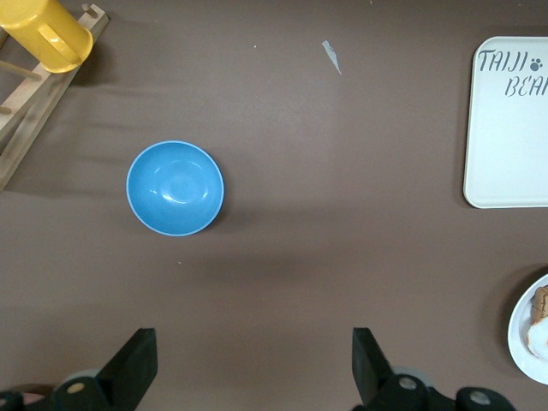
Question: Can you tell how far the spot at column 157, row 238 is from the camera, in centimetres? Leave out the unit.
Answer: 52.4

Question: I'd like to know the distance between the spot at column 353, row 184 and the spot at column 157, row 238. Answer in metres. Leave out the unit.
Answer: 0.323

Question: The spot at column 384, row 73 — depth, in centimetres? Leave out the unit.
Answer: 50.5

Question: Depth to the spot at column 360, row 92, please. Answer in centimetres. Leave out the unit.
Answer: 50.7

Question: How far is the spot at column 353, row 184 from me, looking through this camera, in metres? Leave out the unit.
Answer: 0.529

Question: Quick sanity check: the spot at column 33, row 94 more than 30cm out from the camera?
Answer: yes

